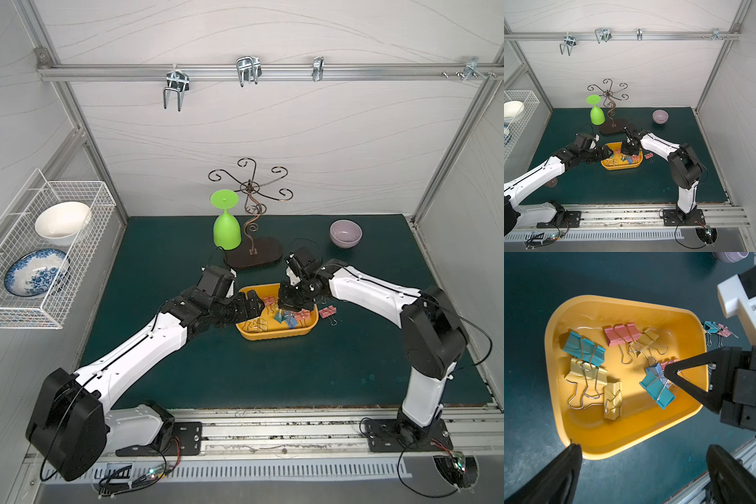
<question>The yellow-orange storage box at (626, 438): nearer than 0.2 meters to the end effector's fingertips? Return a boolean.</question>
<answer>True</answer>
<question>Determine the axial distance between the fingertips and the teal clip at (657, 389). Answer in metres. Number only.</question>
<answer>0.105</answer>
<question>Is the teal clip at (657, 389) positioned to the left or right of the gripper in this frame?</question>
<answer>right</answer>
